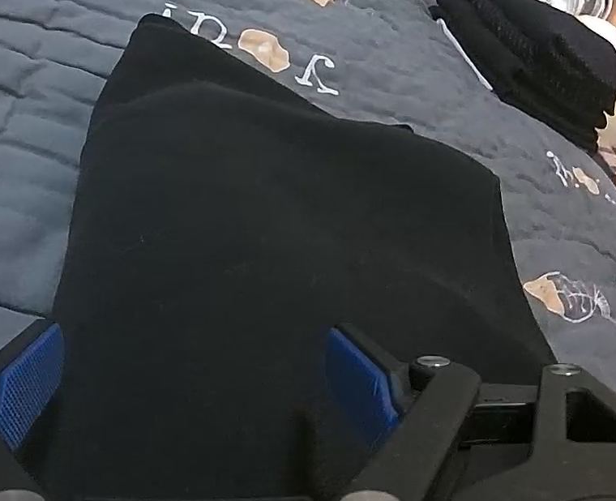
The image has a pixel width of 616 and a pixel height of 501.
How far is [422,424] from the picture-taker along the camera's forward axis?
0.276 ft

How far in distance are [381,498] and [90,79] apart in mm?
371

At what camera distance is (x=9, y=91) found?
1.060 feet

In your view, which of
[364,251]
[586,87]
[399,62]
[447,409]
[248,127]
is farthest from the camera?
[586,87]

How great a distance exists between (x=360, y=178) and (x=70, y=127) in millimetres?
171

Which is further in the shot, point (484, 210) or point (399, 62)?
point (399, 62)

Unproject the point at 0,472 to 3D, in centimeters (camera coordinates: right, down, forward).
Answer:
(-3.6, 2.8, 6.3)

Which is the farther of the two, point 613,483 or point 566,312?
point 566,312

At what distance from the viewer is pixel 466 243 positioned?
0.324 metres

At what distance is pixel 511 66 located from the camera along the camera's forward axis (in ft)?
2.950

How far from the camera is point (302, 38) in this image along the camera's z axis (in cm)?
62.3

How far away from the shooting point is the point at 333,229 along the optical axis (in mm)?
275

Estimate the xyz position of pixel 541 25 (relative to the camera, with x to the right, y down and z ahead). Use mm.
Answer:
(386, -342, 873)

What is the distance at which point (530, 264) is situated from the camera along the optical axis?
1.706 ft

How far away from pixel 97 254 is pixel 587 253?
554 millimetres

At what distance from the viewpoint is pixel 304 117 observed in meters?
0.343

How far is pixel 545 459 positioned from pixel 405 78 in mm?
671

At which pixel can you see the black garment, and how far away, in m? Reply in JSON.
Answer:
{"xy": [259, 234], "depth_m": 0.248}
